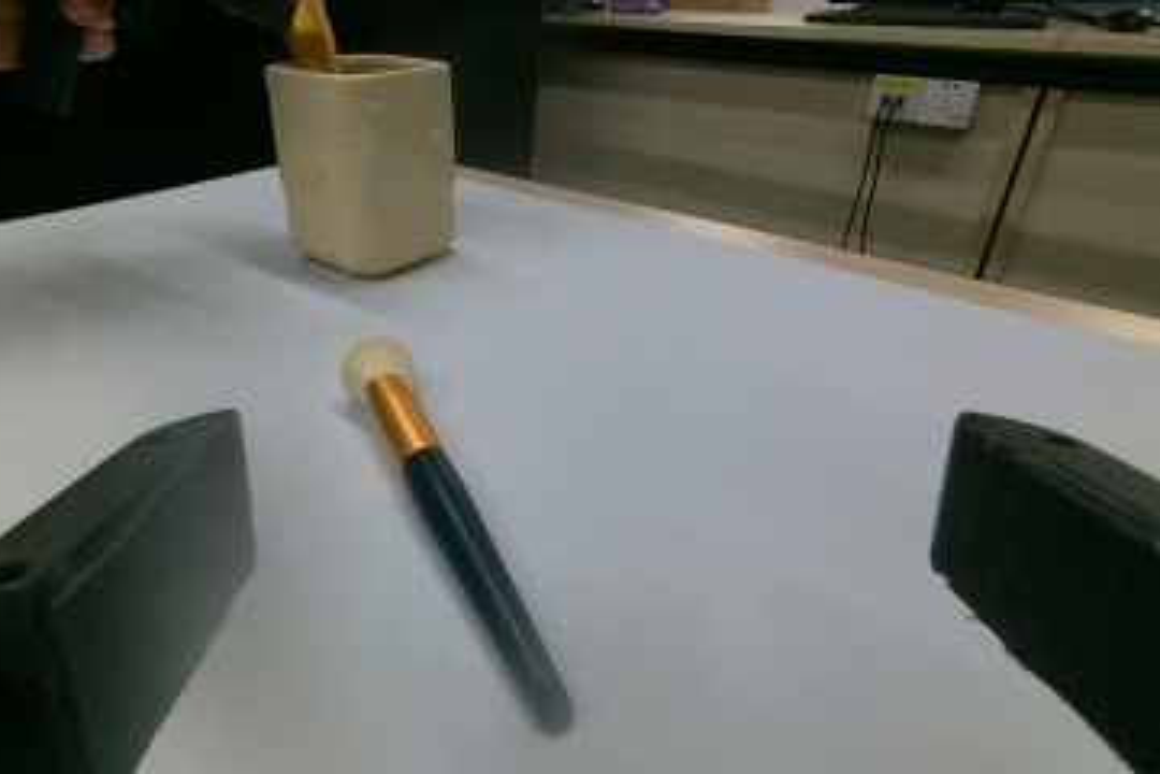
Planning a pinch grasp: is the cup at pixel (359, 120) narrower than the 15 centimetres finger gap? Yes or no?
Yes
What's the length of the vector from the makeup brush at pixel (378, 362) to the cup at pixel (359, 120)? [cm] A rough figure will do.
15 centimetres
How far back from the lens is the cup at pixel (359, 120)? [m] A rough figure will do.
0.35 metres
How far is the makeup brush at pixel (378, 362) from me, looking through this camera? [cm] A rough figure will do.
27 centimetres
